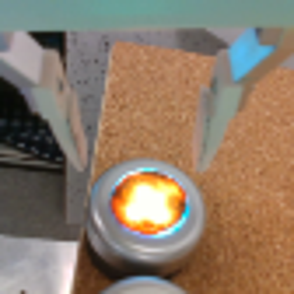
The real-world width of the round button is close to 6.4 cm.
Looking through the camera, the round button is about 20.1 cm away.
